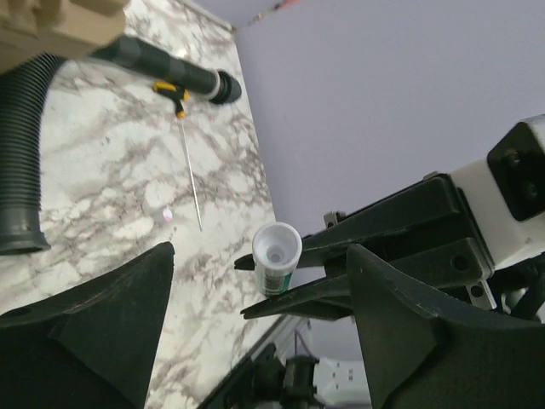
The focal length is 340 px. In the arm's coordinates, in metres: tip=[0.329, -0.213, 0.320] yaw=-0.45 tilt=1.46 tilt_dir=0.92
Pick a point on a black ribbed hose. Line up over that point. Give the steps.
Black ribbed hose: pixel (23, 85)
Spot straight below the gripper: left of the image
Offset right in the image ~ -0.031 m, ignoring height (the point only appears right of the landing spot because of the viewpoint)
Offset up in the image ~ 0.205 m
Image right, in the arm's axes = (cos(yaw), sin(yaw)) = (cos(-0.45), sin(-0.45)) = (0.900, -0.435)
Image up, in the arm's axes = (-sin(yaw), cos(yaw)) = (0.435, 0.900)
Move = offset right * image right + offset up * image up = -0.031 * (0.900, -0.435) + 0.205 * (0.435, 0.900) = (0.061, 0.198) m
New position = tip + move = (0.329, -0.213) + (0.061, 0.198) = (0.390, -0.015) m
Distance to move = sqrt(0.061**2 + 0.198**2) = 0.207 m
Lined up already (within 0.02 m)? 0.207 >= 0.02, so no
